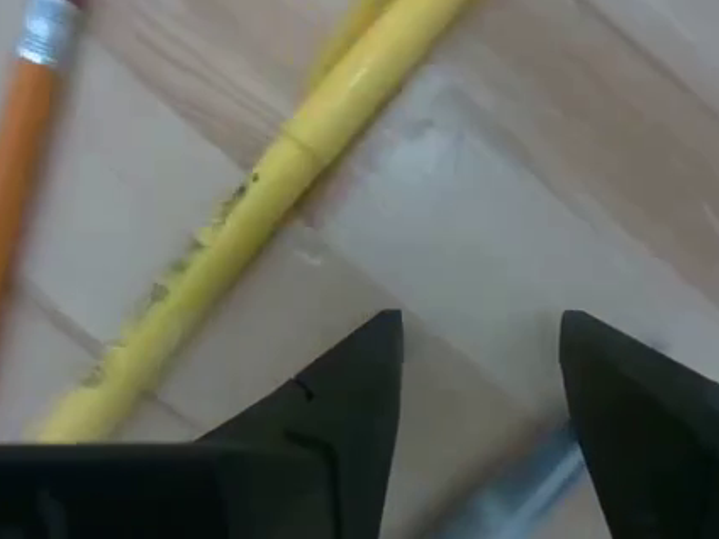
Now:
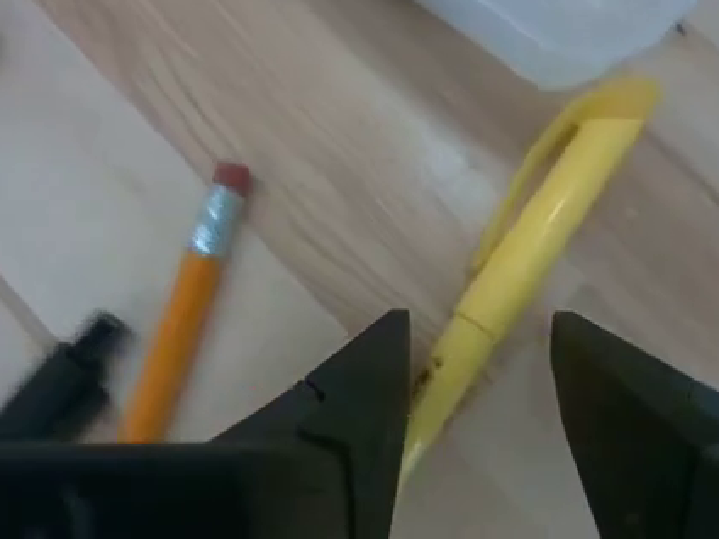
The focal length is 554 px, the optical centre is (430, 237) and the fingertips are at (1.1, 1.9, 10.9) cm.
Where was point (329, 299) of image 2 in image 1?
[189, 110]
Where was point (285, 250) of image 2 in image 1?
[133, 60]
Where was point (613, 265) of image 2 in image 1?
[478, 66]
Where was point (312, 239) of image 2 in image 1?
[162, 49]
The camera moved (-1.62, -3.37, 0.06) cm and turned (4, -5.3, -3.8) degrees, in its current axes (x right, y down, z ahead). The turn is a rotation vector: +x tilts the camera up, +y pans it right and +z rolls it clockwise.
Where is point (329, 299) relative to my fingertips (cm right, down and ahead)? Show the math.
Match in image 1: (189, 110)
Lens distortion: small
With the camera's turn undone = (189, 110) rotated by (-4, 5.3, 3.8) degrees = (258, 140)
Disparity in y = 140 - 299 = -159 px
Pixels from centre = 140 - 237 = -97 px
Depth = (focal length · move down - pixels from centre · move ahead) / disparity = (554 · (-3.37) - (-97) · 0.06) / (-159) = (-1866.98 - (-5.82)) / (-159) = -1861.16 / (-159) = 11.7 cm
Right of the camera = (x - centre x) · depth / focal length = (329 - 430) · 11.7 / 554 = -2.1 cm
Down from the camera = (y - centre y) · depth / focal length = (299 - 237) · 11.7 / 554 = 1.3 cm
From the fingertips = (right, down, depth) - fingertips = (-2.1, 1.3, 11.7) - (1.1, 1.9, 10.9) = (-3.2, -0.6, 0.8) cm
Would the fingertips close on that exact spot? maybe
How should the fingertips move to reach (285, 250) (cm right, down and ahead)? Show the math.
Match in image 1: (133, 60)
Lens distortion: small
With the camera's turn undone = (133, 60) rotated by (-4, 5.3, 3.8) degrees = (211, 92)
Disparity in y = 92 - 250 = -158 px
Pixels from centre = 92 - 237 = -145 px
Depth = (focal length · move down - pixels from centre · move ahead) / disparity = (554 · (-3.37) - (-145) · 0.06) / (-158) = (-1866.98 - (-8.7)) / (-158) = -1858.28 / (-158) = 11.8 cm
Right of the camera = (x - centre x) · depth / focal length = (285 - 430) · 11.8 / 554 = -3.1 cm
Down from the camera = (y - centre y) · depth / focal length = (250 - 237) · 11.8 / 554 = 0.3 cm
From the fingertips = (right, down, depth) - fingertips = (-3.1, 0.3, 11.8) - (1.1, 1.9, 10.9) = (-4.2, -1.6, 0.9) cm
Would the fingertips close on that exact spot? maybe
